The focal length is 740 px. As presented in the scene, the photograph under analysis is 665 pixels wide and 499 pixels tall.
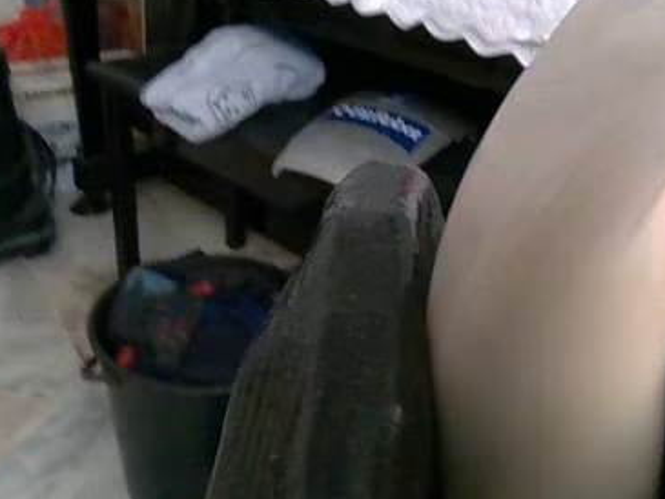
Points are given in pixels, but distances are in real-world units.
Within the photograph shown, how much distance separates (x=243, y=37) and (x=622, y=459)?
3.619ft

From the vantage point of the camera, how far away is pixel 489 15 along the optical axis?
2.538 ft

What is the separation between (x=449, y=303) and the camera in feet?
0.199

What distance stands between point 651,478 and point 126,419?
94.7 centimetres

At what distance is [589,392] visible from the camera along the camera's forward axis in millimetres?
57

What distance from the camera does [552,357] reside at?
5.6 cm

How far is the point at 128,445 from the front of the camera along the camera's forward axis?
977 mm

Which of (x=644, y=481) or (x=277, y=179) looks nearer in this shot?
(x=644, y=481)

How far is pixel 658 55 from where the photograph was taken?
2.30 inches

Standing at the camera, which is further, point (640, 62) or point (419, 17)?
point (419, 17)

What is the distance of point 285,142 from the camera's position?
38.76 inches

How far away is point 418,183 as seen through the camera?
86 mm

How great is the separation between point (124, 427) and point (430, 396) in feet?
3.139

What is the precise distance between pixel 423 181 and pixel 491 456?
3.7 cm

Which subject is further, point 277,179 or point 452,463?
point 277,179

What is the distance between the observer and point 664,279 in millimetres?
55

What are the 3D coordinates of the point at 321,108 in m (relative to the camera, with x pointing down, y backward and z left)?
(-0.211, -1.074, 0.013)

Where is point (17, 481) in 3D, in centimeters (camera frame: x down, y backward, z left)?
(30.8, -106.8, 41.7)

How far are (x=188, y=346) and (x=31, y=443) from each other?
358 millimetres

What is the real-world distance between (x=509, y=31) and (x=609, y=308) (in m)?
0.768

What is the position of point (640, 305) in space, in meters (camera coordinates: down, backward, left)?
(0.004, -0.055, -0.024)
